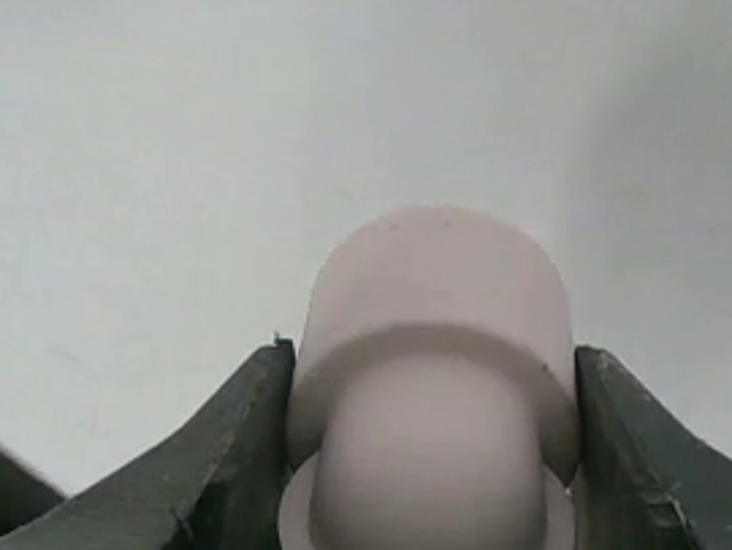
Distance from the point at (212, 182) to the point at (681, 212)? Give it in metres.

0.139 m

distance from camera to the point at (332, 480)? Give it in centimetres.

11.7 cm

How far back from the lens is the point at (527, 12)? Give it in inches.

11.2 in

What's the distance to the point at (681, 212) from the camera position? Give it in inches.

11.1 in

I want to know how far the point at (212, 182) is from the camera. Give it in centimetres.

32.5 cm

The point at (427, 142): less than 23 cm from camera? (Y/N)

N

